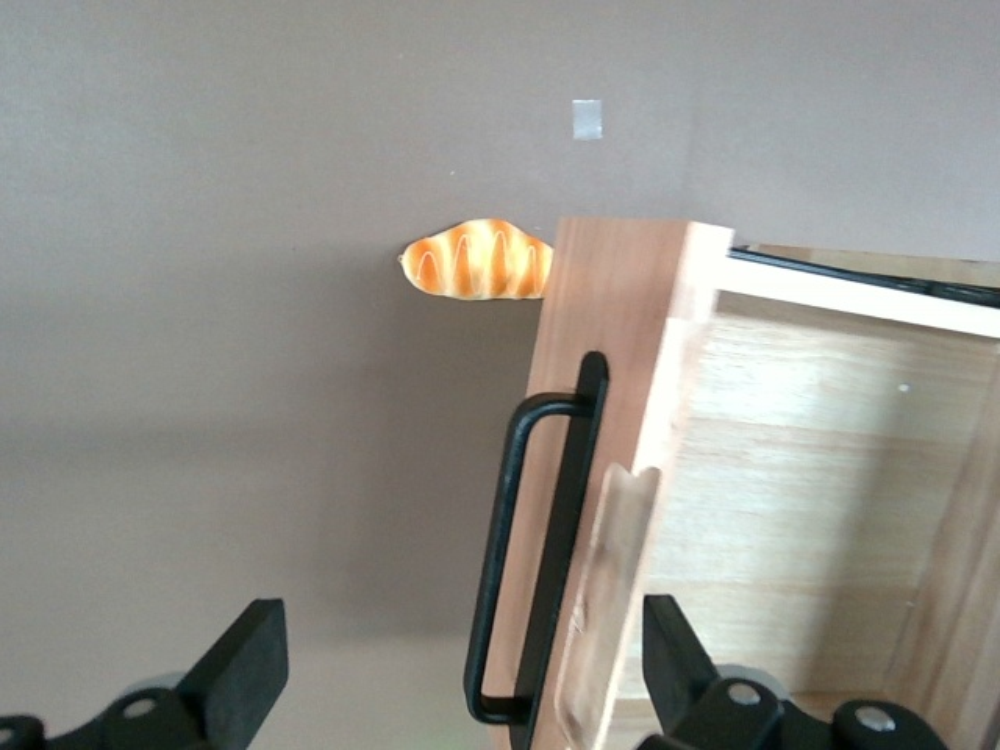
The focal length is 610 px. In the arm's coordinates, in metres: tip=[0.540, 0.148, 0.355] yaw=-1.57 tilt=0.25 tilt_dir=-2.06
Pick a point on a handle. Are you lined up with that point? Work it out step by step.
Handle: pixel (499, 547)
Spot straight below the gripper: (391, 330)
Gap right in the image ≈ 0.031 m
Gap up in the image ≈ -0.048 m
Image right, in the arm's axes = (cos(yaw), sin(yaw)) = (cos(-1.57), sin(-1.57)) = (0.001, -1.000)
Image up, in the arm's axes = (-sin(yaw), cos(yaw)) = (1.000, 0.001)
Move = gap right * image right + gap up * image up = 0.031 * (0.001, -1.000) + (-0.048) * (1.000, 0.001) = (-0.048, -0.031) m
New position = tip + move = (0.540, 0.148) + (-0.048, -0.031) = (0.492, 0.117) m
Distance to move = sqrt((-0.048)^2 + (-0.031)^2) = 0.057 m
Lined up (within 0.02 m)? 0.057 >= 0.02, so no
